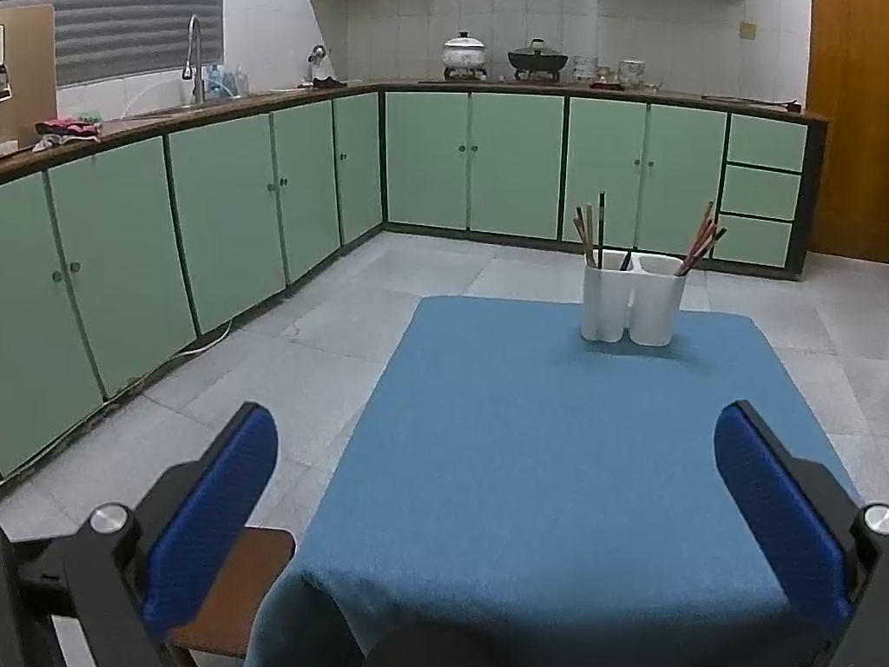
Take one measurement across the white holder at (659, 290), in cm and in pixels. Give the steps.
Physical span ≈ 13.6 cm
Opposite edges: (656, 345), (660, 255)
Apparent span = sqrt((660 - 656)^2 + (345 - 255)^2) = 90 px
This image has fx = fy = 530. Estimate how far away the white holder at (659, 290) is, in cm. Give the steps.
Depth = focal length * physical span / apparent span = 530 * 13.6 / 90 = 80.1 cm
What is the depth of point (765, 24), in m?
2.369
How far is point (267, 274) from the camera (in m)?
1.908
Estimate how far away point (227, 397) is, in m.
1.397
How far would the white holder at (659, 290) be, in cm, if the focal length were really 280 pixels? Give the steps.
Depth = focal length * physical span / apparent span = 280 * 13.6 / 90 = 42.3 cm
